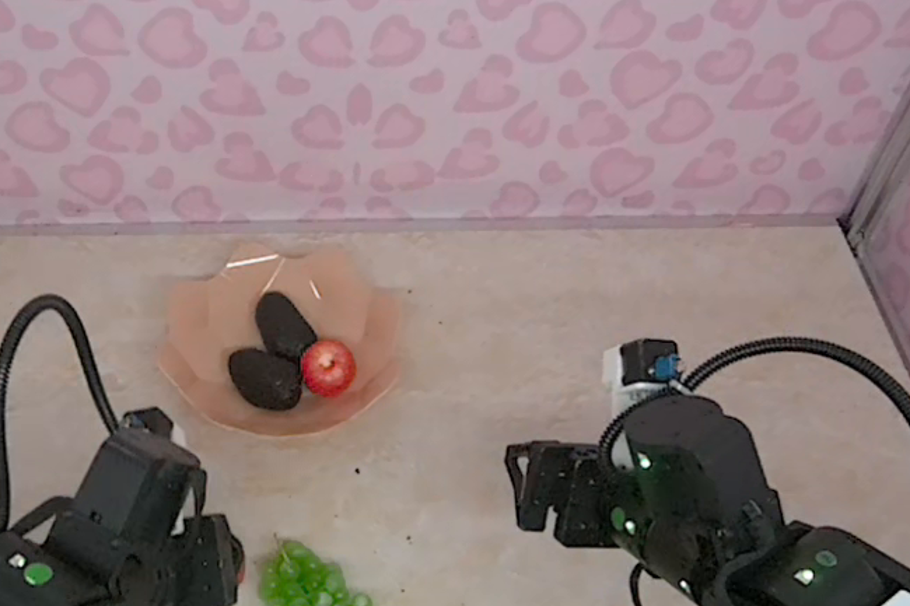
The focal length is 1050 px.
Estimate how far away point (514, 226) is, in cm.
125.9
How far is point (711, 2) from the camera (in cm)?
105.0
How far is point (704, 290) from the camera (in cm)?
118.5
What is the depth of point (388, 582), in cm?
95.2
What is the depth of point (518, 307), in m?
1.162
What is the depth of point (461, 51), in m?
1.085
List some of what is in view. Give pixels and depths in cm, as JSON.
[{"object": "green fake grape bunch", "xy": [303, 592], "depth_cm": 90.7}]
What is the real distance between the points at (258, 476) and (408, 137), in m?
0.419
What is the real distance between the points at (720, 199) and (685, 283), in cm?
12.9
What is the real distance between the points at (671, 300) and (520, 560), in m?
0.384
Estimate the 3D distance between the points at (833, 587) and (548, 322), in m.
0.604
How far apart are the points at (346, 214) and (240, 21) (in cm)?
28.7
